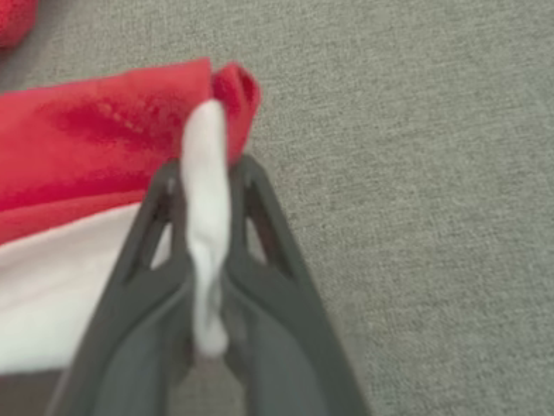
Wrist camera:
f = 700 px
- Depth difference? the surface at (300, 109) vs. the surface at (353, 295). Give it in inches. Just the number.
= 1.2
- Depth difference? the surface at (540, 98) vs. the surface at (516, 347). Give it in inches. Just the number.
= 1.3
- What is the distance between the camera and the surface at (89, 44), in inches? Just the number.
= 9.7
